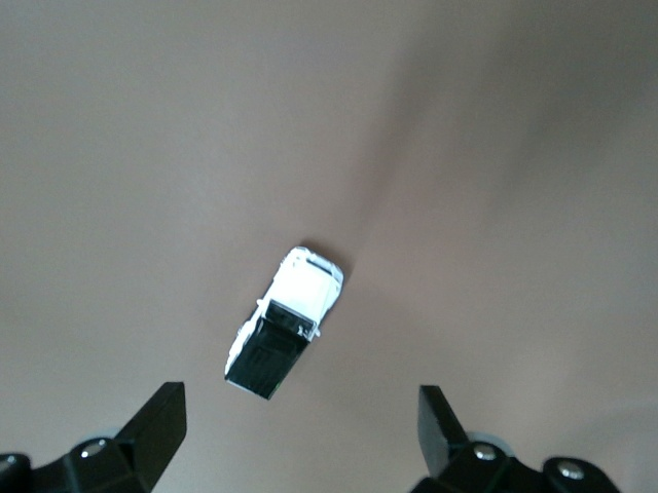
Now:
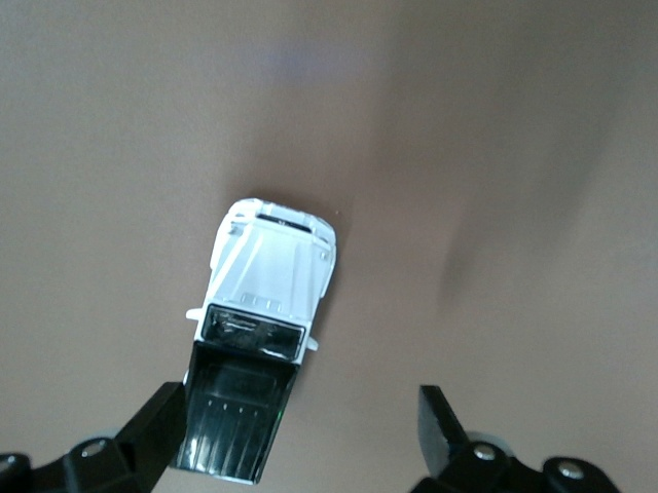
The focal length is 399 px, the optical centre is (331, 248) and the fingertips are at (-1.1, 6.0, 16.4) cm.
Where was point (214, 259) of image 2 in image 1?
[276, 276]
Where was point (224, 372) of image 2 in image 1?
[271, 336]
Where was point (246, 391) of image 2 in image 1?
[279, 348]
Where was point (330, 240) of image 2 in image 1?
[340, 281]
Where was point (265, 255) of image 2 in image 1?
[305, 282]
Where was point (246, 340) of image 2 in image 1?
[285, 322]
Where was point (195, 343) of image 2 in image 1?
[261, 318]
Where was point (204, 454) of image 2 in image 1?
[246, 376]
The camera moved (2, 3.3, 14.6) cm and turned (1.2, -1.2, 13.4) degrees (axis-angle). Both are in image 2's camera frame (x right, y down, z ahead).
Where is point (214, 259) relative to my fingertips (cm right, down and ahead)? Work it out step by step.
Match in image 1: (276, 276)
Lens distortion: small
Without the rotation = (276, 276) rotated by (-1.2, 1.2, -13.4) degrees = (293, 295)
Shift in x = 293 - 214 = 79 px
Pixels from centre = 293 - 331 = -38 px
Depth = (focal length * move right - pixels from centre * move ahead) / shift = (399 * 2 - (-38) * 14.6) / 79 = (798 - (-554.8)) / 79 = 1352.8 / 79 = 17.1 cm
Right of the camera = (x - centre x) * depth / focal length = (214 - 331) * 17.1 / 399 = -5.0 cm
Down from the camera = (y - centre y) * depth / focal length = (259 - 248) * 17.1 / 399 = 0.5 cm
From the fingertips = (right, down, depth) - fingertips = (-5.0, 0.5, 17.1) - (-1.1, 6.0, 16.4) = (-3.9, -5.5, 0.7) cm
Between the fingers? no
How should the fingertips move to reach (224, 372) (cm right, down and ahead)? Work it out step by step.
Match in image 1: (271, 336)
Lens distortion: small
Without the rotation = (271, 336) rotated by (-1.2, 1.2, -13.4) degrees = (302, 355)
Shift in x = 302 - 224 = 78 px
Pixels from centre = 302 - 331 = -29 px
Depth = (focal length * move right - pixels from centre * move ahead) / shift = (399 * 2 - (-29) * 14.6) / 78 = (798 - (-423.4)) / 78 = 1221.4 / 78 = 15.7 cm
Right of the camera = (x - centre x) * depth / focal length = (224 - 331) * 15.7 / 399 = -4.2 cm
Down from the camera = (y - centre y) * depth / focal length = (372 - 248) * 15.7 / 399 = 4.9 cm
From the fingertips = (right, down, depth) - fingertips = (-4.2, 4.9, 15.7) - (-1.1, 6.0, 16.4) = (-3.1, -1.1, -0.7) cm
Between the fingers? maybe
